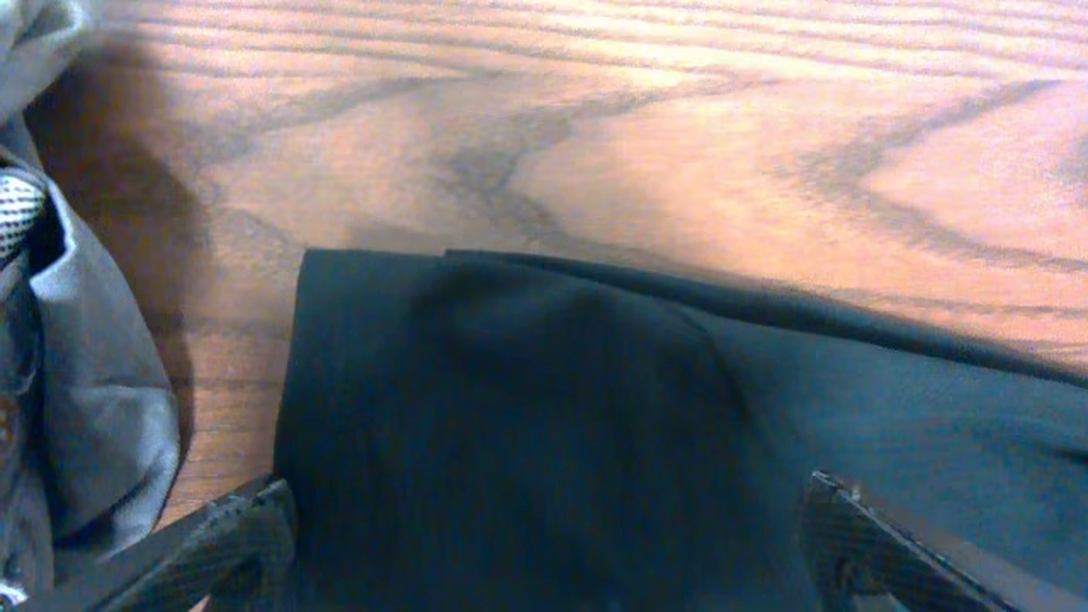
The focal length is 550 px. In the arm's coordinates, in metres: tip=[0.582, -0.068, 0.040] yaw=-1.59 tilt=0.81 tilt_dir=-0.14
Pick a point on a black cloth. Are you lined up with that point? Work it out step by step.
Black cloth: at (565, 422)
Spot straight below the gripper: (522, 502)
Offset right in the image ≈ 0.011 m
Offset up in the image ≈ 0.019 m
Image right, in the arm's axes = (cos(yaw), sin(yaw)) = (cos(-1.59), sin(-1.59)) = (-0.019, -1.000)
Image up, in the arm's axes = (-sin(yaw), cos(yaw)) = (1.000, -0.019)
Move = offset right × image right + offset up × image up = 0.011 × (-0.019, -1.000) + 0.019 × (1.000, -0.019) = (0.019, -0.011) m
Goal = tip + move = (0.582, -0.068) + (0.019, -0.011) = (0.601, -0.079) m
Distance to move = √(0.019² + (-0.011)²) = 0.022 m
Lined up (within 0.02 m)? 0.022 ≥ 0.02, so no
